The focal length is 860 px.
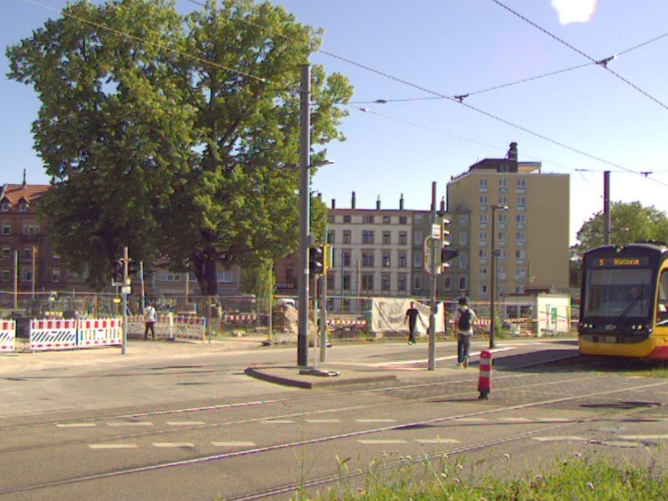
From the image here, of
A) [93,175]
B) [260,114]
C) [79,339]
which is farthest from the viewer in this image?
[260,114]

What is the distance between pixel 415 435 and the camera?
10.1m

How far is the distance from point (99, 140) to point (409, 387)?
34.0m

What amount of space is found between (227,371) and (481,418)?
7.47m

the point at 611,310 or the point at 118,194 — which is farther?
the point at 118,194

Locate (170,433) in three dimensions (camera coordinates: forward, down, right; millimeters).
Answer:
(9533, 1979, -1850)

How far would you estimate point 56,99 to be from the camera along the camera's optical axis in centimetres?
4889

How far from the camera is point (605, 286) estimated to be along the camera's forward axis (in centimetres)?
2802

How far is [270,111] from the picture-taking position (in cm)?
5329

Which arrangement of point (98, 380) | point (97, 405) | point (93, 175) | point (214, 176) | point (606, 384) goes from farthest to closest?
point (214, 176) → point (93, 175) → point (606, 384) → point (98, 380) → point (97, 405)

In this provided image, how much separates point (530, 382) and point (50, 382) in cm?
932

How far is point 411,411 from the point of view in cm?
1250

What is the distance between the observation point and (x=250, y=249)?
6043cm

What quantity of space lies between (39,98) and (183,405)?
44.6m

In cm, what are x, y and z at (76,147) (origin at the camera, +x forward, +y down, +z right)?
(5193, -615, -1590)

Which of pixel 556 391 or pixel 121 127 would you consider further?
pixel 121 127

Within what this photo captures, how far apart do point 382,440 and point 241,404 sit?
11.1ft

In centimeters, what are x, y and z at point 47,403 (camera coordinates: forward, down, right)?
(1179, 208, -407)

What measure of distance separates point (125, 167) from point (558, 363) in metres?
30.8

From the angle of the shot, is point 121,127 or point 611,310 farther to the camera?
point 121,127

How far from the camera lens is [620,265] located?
26.2m

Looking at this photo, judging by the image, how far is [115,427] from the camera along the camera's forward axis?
987 cm

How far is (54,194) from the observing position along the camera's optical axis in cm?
5037
